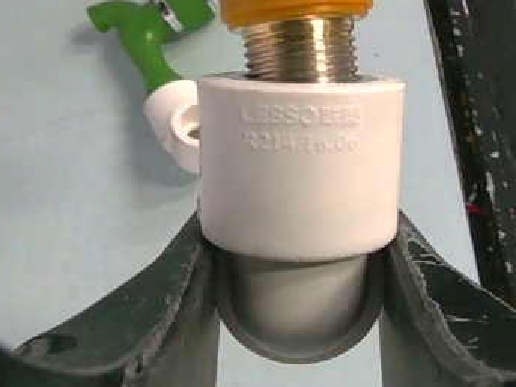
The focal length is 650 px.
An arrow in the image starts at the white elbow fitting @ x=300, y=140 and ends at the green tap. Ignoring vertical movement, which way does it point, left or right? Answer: left
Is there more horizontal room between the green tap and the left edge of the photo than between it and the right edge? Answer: no
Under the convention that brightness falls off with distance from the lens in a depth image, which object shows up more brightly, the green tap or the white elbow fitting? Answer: the white elbow fitting
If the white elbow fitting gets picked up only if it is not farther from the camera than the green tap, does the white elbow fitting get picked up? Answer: yes
